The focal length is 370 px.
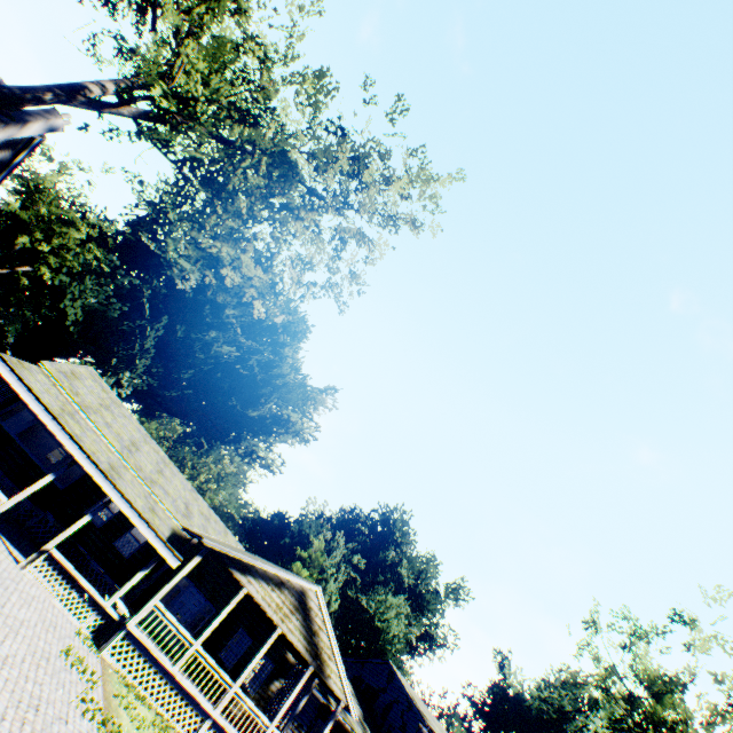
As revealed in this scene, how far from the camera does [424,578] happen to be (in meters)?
54.2

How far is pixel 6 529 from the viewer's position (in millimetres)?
14305

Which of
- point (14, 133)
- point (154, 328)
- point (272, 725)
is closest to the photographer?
point (272, 725)

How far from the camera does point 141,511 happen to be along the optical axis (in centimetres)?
1449

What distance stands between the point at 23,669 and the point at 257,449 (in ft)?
139

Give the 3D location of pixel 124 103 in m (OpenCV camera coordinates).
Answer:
(-7.63, -8.28, 11.55)

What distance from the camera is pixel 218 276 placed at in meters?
44.6

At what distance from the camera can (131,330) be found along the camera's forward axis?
1528 inches

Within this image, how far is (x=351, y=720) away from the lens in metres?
23.9

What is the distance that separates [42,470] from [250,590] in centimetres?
1036

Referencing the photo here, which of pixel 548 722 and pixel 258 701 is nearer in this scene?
pixel 258 701

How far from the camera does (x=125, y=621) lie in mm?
13438

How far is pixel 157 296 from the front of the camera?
40.5m

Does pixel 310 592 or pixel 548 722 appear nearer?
pixel 310 592

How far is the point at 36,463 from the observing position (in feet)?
51.7

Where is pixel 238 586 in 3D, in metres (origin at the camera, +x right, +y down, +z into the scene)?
(-6.23, 10.75, 17.88)

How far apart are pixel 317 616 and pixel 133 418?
52.8 ft

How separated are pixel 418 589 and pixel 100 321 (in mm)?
52094

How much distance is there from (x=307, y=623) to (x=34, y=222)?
142 feet

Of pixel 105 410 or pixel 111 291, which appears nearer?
pixel 105 410

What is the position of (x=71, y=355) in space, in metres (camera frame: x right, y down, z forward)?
(-41.54, -1.53, 51.62)

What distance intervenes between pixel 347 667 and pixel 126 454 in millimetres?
31613

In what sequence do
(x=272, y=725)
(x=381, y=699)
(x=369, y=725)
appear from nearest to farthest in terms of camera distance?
1. (x=272, y=725)
2. (x=369, y=725)
3. (x=381, y=699)
